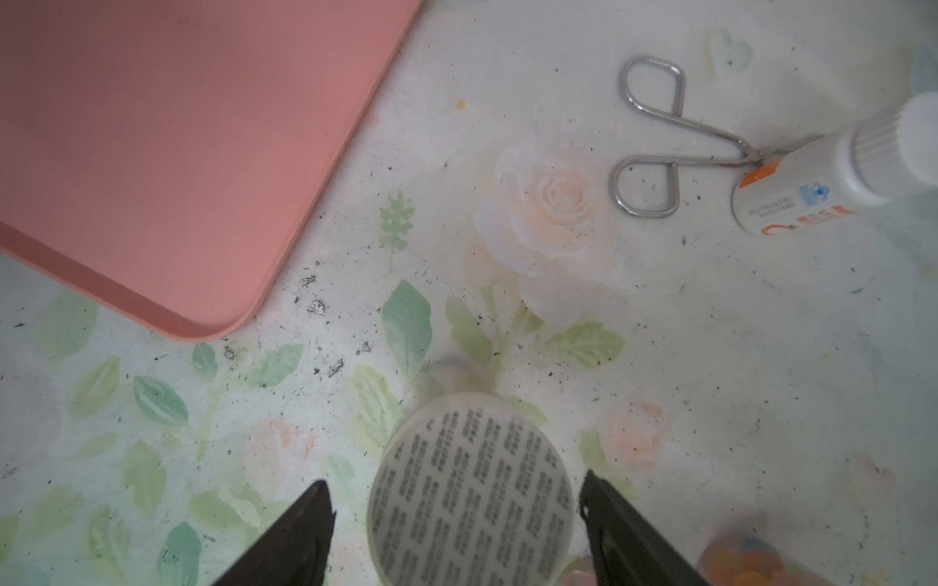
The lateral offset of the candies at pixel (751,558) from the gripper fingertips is 17.4 centimetres to the right.
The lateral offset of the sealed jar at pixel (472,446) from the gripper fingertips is 0.3 centimetres to the right.
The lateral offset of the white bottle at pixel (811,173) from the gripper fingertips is 18.7 centimetres to the right.
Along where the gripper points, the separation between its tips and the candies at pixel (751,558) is 5.2 centimetres.
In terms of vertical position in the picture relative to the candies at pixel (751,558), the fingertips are further up.
